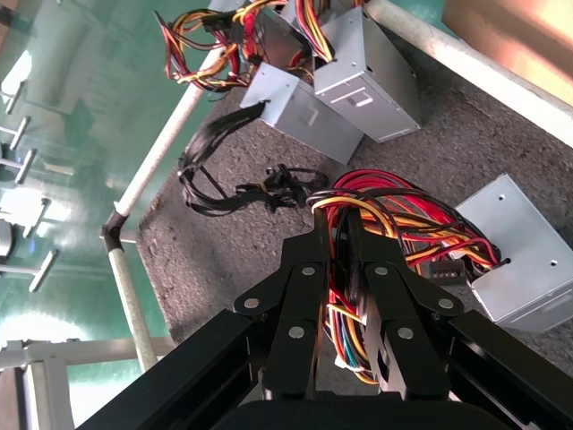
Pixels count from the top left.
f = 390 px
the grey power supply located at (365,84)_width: 0.168 metres.
